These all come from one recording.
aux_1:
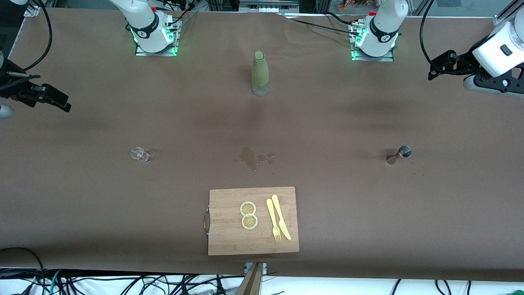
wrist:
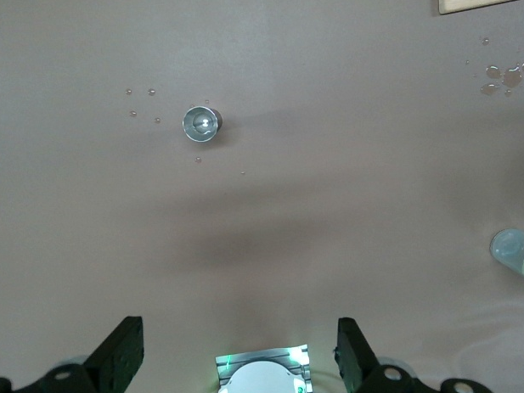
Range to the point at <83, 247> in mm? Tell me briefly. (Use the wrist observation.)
Roughly 606 mm.
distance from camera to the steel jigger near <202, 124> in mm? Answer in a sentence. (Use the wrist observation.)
It's about 451 mm away.
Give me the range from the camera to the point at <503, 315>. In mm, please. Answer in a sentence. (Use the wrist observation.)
It's roughly 695 mm from the lens.
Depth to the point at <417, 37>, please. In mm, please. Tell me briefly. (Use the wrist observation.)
540 mm.
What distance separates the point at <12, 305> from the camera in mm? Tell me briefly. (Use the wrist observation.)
Roughly 628 mm.
